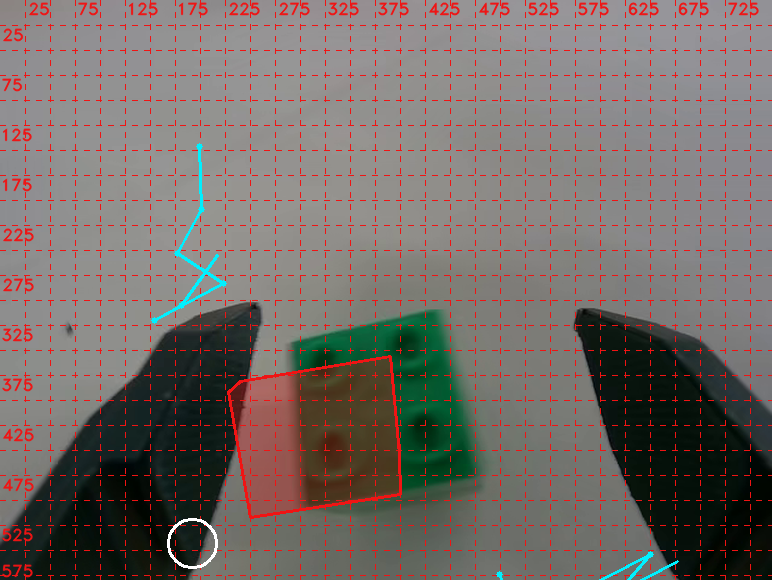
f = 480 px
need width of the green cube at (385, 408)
It's about 33 mm across.
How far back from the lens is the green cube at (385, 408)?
Close to 94 mm.
